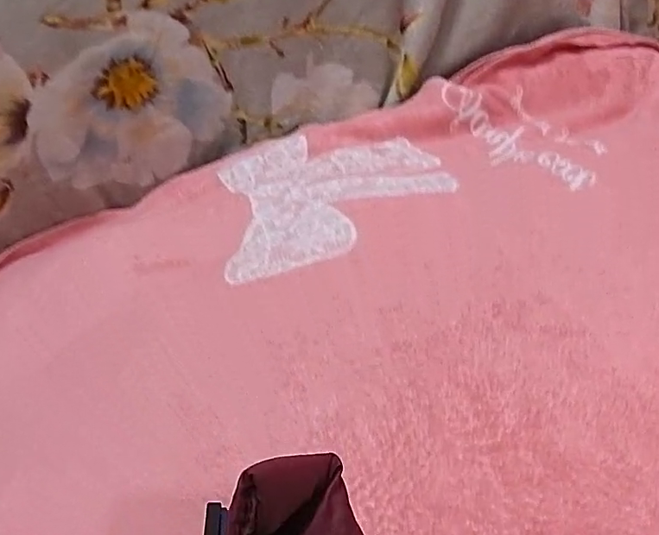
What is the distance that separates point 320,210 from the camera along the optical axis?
0.45 metres

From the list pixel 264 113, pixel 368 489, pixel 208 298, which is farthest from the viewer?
pixel 264 113

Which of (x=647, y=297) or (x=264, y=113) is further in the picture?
(x=264, y=113)

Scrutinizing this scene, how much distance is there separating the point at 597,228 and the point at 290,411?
23.4 cm

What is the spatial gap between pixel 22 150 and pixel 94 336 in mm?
268

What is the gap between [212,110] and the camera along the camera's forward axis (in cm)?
59.5

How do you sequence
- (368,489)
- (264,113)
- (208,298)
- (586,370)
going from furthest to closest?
(264,113) → (208,298) → (586,370) → (368,489)

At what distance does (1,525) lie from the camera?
0.23 meters

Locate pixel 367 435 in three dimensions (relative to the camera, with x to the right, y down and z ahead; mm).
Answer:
(18, 72, 226)

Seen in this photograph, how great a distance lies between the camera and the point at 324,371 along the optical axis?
0.892 feet

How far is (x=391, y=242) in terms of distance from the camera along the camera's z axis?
0.37 meters

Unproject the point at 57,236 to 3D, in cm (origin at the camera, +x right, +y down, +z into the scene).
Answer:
(-31.6, -4.9, 57.6)

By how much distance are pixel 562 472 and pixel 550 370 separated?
58 mm

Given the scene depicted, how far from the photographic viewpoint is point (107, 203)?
59.8cm

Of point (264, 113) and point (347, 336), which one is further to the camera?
point (264, 113)

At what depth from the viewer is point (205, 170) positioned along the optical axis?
0.60 m

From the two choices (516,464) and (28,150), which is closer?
(516,464)

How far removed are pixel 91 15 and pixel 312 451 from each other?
0.48 metres

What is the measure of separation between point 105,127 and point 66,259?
0.16 m

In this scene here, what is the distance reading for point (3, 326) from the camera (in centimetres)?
43.8

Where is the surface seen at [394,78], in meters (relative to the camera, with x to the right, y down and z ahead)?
(0.083, -0.230, 0.616)

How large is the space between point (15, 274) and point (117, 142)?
18.6cm

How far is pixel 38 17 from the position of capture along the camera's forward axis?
0.44 meters
